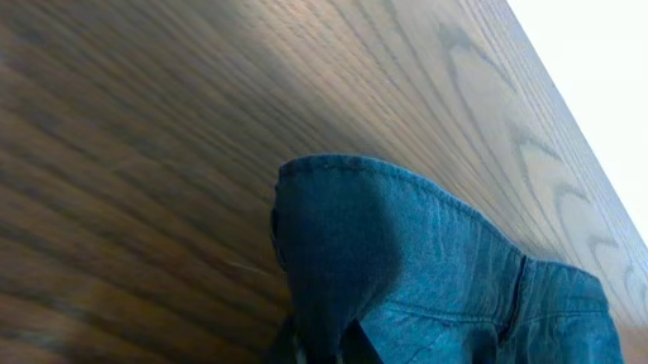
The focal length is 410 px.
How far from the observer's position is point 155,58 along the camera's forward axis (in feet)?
0.449

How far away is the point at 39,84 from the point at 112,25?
0.029 meters

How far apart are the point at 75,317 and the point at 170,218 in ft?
0.129

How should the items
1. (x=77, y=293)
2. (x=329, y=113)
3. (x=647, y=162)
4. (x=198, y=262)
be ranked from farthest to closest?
(x=647, y=162) > (x=329, y=113) > (x=198, y=262) > (x=77, y=293)

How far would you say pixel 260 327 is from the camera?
155 millimetres

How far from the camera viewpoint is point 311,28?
0.610 feet

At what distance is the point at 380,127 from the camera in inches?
8.40

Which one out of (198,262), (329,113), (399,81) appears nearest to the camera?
(198,262)

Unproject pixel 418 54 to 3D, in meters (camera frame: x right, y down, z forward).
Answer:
(0.055, -0.074, 0.242)

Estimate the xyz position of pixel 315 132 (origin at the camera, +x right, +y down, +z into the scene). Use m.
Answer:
(-0.004, -0.022, 0.183)

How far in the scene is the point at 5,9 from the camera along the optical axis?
0.362ft

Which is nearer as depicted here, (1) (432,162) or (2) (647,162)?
(1) (432,162)

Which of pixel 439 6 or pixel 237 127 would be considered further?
pixel 439 6

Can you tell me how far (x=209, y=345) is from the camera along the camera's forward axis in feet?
0.463

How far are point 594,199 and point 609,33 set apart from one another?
0.633ft

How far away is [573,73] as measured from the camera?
1.236 feet

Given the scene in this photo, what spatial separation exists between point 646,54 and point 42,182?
0.422 m

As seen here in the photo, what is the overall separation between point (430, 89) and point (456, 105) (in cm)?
2.9

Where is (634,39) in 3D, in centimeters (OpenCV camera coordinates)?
(24.8, -11.4, 32.8)

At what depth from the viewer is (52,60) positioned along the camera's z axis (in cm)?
11.7

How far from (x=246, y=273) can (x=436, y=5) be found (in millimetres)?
205

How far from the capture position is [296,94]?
6.98 inches

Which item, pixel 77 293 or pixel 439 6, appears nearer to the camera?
pixel 77 293
